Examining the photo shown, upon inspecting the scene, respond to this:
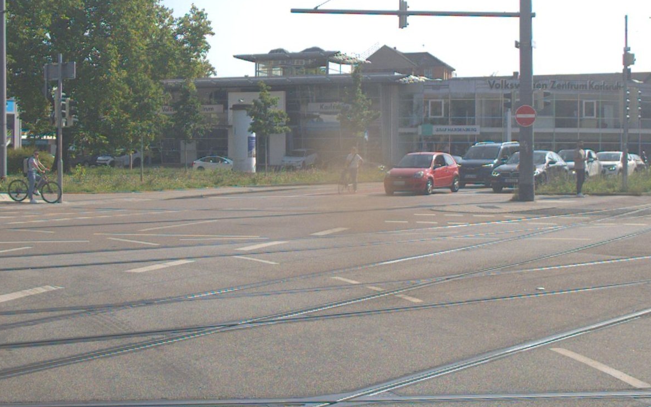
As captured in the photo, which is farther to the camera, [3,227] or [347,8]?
[347,8]

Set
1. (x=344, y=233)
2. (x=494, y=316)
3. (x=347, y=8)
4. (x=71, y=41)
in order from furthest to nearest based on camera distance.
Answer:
1. (x=71, y=41)
2. (x=347, y=8)
3. (x=344, y=233)
4. (x=494, y=316)

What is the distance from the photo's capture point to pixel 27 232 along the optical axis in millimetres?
15526

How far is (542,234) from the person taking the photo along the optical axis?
16340 millimetres

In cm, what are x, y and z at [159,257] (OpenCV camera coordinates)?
(-235, 73, 1252)

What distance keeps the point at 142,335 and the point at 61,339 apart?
64cm

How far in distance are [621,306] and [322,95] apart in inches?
2706

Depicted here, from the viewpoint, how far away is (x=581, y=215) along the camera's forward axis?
20.9 m

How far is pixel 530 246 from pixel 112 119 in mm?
43966

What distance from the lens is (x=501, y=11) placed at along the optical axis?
89.0 feet

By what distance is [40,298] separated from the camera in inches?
349

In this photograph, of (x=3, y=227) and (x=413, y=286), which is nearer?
(x=413, y=286)

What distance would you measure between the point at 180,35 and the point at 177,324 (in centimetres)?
4856

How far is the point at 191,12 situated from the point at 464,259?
4639cm

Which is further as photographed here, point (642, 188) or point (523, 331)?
point (642, 188)

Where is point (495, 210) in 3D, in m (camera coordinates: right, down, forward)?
(4.04, 0.16, 21.81)

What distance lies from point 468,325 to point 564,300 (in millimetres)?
1888

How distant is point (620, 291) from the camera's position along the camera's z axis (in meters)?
9.89

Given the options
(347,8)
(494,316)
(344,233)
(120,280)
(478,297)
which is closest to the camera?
(494,316)

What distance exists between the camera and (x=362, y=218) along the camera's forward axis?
63.2 feet

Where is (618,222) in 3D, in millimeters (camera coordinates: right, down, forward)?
(6047, 356, 19141)

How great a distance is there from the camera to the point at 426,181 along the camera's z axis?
105 feet

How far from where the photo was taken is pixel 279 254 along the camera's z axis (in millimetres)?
12979
